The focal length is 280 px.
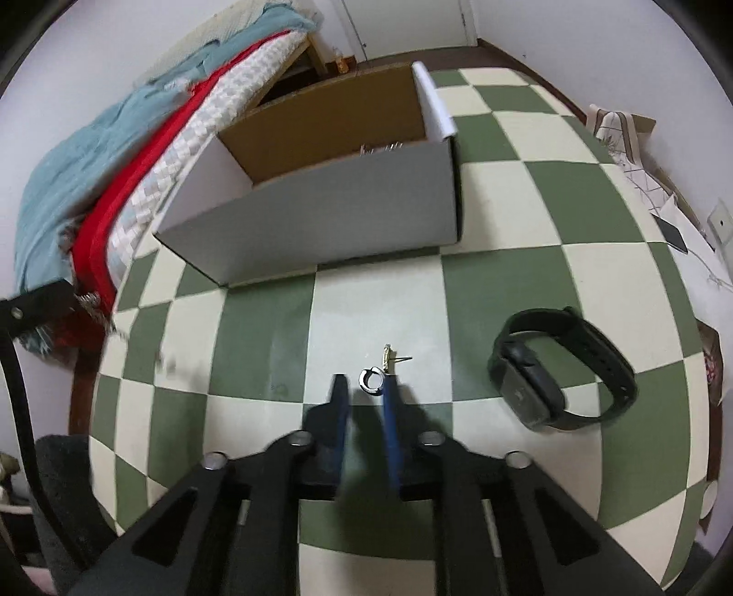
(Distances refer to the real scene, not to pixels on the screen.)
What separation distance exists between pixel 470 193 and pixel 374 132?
98mm

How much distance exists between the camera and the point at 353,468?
0.121 m

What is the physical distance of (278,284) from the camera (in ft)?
0.591

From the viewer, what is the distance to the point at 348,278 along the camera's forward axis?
0.165m

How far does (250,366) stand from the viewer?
0.161 meters

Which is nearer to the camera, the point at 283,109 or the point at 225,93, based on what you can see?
the point at 283,109

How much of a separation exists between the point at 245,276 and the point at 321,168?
4.27 inches

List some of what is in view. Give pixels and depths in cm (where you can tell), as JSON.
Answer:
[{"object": "silver ring", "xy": [372, 381]}, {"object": "black smartwatch", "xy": [559, 367], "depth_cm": 11.1}, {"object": "small gold earring", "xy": [388, 358], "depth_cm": 13.6}, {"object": "phone", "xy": [674, 236]}]

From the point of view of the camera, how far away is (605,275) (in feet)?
0.385

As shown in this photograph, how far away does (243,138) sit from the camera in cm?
19.5

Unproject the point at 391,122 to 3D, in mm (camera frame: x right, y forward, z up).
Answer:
(21, 188, 151)

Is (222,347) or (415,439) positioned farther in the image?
(222,347)

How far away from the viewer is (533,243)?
139 millimetres

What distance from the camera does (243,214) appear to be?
130mm

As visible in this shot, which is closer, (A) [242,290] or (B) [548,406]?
(B) [548,406]

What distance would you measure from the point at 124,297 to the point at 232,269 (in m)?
0.228

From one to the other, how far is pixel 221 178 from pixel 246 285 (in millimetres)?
101

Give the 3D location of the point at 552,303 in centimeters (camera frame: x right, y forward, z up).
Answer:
(9.7, 12.4, 0.4)
